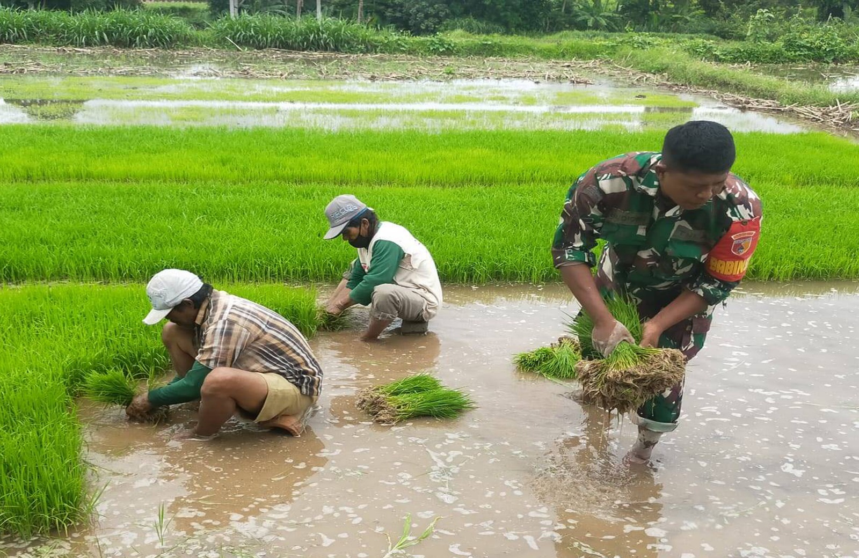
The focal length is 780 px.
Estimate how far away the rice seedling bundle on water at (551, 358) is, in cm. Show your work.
Edges: (513, 358), (581, 358)
Real size ~ 36.3 cm
Apparent size = 581 - 513 = 68 px
Depth = focal length * real size / apparent size = 780 * 36.3 / 68 = 416.4 cm
